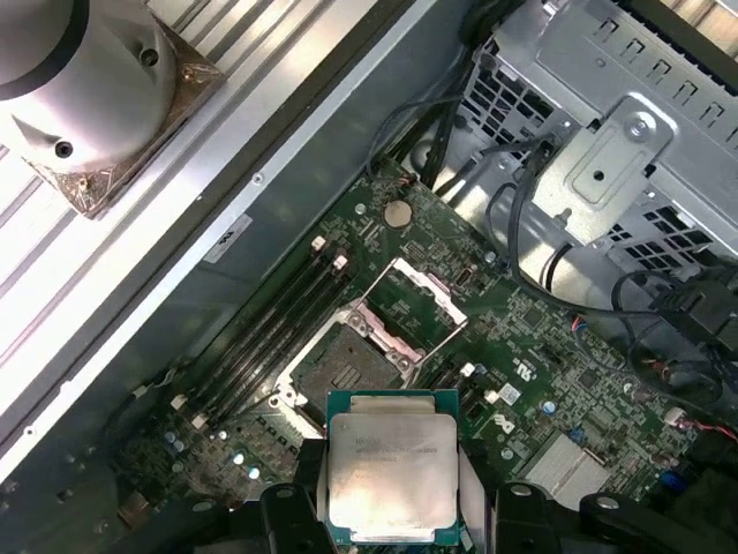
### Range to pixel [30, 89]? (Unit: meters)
0.273 meters

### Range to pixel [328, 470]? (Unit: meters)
0.152 meters

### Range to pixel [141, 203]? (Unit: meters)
0.365 meters

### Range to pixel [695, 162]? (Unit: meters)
0.253 meters

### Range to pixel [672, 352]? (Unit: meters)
0.324 meters

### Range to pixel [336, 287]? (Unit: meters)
0.332 meters

